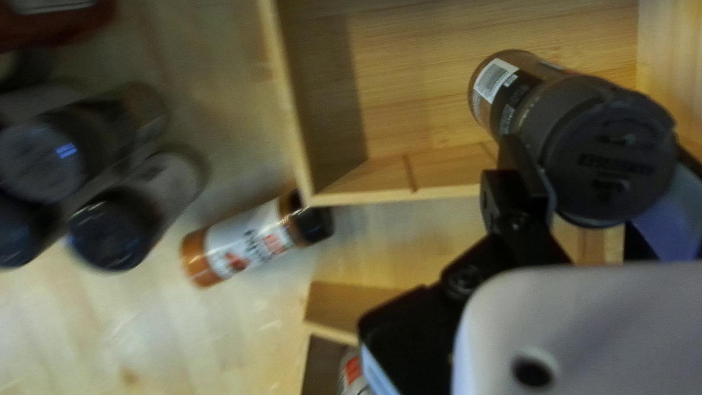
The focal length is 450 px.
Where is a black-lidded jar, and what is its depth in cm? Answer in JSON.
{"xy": [79, 141], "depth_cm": 23.4}
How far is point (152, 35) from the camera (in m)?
0.32
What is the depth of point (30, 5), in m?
0.23
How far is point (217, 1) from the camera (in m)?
0.32
